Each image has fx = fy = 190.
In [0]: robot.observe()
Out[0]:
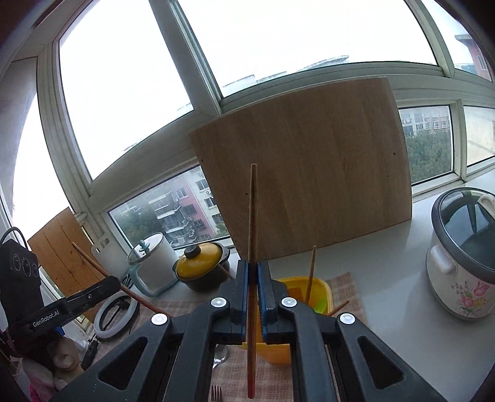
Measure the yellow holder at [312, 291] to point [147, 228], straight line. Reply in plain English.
74 cm

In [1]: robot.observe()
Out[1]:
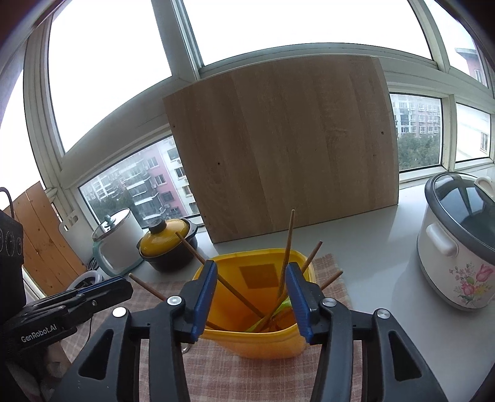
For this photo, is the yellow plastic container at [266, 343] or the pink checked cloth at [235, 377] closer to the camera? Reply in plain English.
The yellow plastic container.

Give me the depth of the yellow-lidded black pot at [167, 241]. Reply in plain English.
Depth: 43 cm.

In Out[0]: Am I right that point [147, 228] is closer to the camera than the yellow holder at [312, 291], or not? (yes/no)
No

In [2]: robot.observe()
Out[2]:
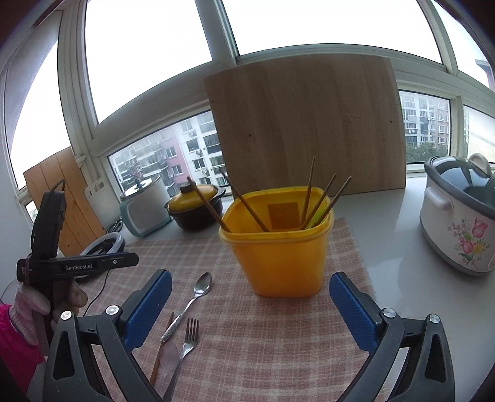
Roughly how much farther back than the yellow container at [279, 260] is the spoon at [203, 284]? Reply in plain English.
Roughly 11 cm farther from the camera.

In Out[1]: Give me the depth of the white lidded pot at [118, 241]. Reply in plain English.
46 cm or so.

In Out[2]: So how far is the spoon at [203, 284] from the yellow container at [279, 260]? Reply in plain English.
roughly 18 cm

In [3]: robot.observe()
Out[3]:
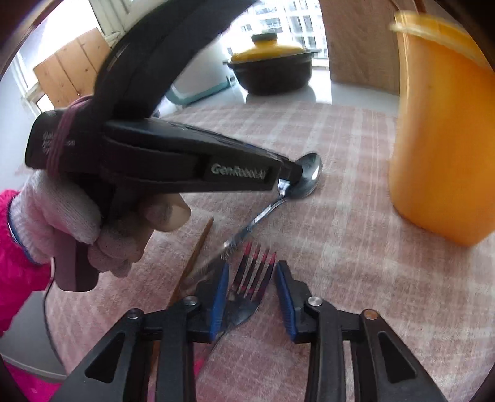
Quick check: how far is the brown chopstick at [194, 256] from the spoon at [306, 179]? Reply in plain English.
approx 11 cm

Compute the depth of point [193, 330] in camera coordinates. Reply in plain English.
Looks like 6 cm.

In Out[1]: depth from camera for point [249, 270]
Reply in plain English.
Roughly 26 cm from the viewpoint.

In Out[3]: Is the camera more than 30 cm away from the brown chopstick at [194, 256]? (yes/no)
No

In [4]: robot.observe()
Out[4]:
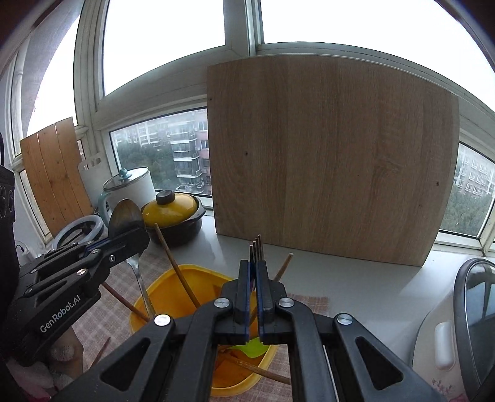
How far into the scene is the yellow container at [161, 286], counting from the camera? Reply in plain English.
Roughly 19 cm from the viewpoint.

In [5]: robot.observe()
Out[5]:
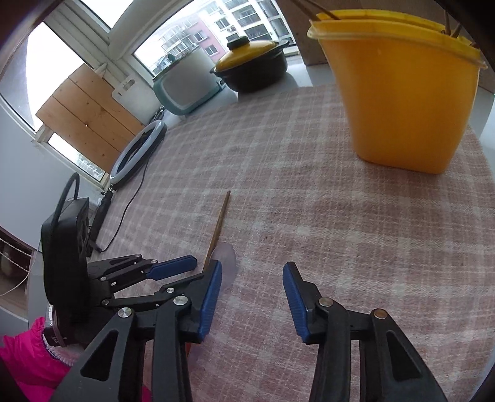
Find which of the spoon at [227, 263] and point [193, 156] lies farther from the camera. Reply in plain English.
Point [193, 156] is more distant.

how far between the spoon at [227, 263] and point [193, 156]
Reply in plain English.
It's about 22 cm.

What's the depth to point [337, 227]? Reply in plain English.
16 cm from the camera.

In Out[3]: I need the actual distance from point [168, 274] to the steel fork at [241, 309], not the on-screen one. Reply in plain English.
roughly 7 cm

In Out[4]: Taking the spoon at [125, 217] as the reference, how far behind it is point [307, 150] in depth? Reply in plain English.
Point [307, 150] is 20 cm farther back.

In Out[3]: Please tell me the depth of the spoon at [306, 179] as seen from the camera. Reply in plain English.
Maybe 15 cm.

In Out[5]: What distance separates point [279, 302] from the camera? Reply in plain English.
The depth is 15 cm.

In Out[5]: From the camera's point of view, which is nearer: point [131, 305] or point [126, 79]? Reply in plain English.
Point [131, 305] is closest.

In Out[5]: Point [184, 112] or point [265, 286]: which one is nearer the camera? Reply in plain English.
Going with point [265, 286].

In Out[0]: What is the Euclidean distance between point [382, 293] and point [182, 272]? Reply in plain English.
About 51 cm apart.

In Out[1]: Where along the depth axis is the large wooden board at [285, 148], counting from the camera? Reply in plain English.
Approximately 40 cm.

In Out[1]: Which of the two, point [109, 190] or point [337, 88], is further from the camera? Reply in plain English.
Point [109, 190] is more distant.

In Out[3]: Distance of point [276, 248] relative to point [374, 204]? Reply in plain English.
Around 9 cm, point to point.

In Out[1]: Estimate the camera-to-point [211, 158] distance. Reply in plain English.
That's 42 cm.

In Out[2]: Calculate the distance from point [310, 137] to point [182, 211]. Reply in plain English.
About 40 cm apart.

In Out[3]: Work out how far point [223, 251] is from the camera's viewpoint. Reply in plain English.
Its depth is about 15 cm.

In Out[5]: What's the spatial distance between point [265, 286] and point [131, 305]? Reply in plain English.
Approximately 12 cm.

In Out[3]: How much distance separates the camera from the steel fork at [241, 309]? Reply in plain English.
12 cm.

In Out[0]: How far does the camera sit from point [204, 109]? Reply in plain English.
That's 44 cm.

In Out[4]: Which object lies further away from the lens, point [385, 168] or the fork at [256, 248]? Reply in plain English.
Farther: point [385, 168]

